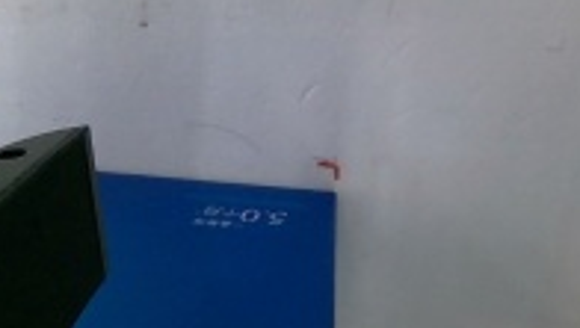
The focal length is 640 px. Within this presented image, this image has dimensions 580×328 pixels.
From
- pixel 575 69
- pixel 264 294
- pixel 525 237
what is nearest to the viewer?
pixel 264 294

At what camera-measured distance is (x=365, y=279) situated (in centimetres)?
28.6

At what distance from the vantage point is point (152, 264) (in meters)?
0.21

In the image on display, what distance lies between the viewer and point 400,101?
0.833ft

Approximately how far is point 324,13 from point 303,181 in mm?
71

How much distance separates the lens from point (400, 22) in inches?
9.52

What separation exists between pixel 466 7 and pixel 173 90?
0.389ft

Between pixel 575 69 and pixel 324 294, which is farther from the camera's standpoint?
pixel 575 69

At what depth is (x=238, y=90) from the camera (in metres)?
0.26

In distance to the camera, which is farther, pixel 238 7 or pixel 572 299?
pixel 572 299

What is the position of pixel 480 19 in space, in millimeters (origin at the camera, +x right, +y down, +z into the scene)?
(73, -56, 239)

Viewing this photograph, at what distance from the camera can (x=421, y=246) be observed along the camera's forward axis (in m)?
0.28

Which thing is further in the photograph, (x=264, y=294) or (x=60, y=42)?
(x=60, y=42)

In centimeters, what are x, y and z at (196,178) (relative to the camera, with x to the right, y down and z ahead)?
(-3.8, 0.6, 27.2)

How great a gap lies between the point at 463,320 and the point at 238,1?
172 millimetres

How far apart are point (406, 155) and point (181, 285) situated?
10.8cm

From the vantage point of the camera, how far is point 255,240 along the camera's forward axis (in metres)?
0.23

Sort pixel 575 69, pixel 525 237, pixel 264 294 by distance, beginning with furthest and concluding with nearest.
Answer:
pixel 525 237, pixel 575 69, pixel 264 294

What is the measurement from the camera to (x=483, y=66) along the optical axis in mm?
246

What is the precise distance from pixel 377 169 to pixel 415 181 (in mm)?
17

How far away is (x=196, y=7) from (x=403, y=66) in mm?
83

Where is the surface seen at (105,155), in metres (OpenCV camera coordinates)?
(-0.075, -0.004, 0.271)

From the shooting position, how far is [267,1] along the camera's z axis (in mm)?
243
